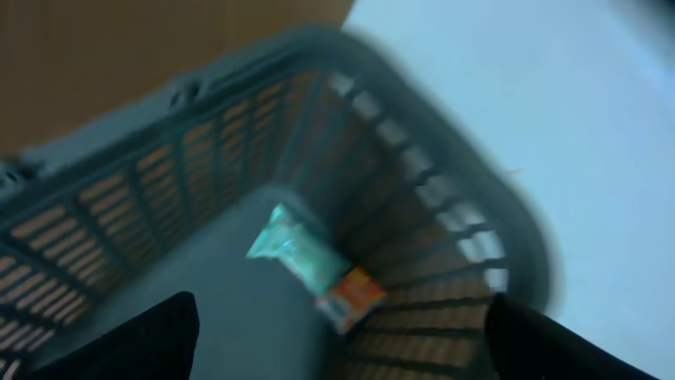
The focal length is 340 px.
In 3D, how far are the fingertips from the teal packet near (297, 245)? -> 33.2 centimeters
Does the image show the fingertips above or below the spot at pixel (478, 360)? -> above
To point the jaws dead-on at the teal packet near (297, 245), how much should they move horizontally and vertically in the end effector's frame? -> left 5.2 centimeters, then down 17.4 centimeters
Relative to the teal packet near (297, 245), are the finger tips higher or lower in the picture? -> lower
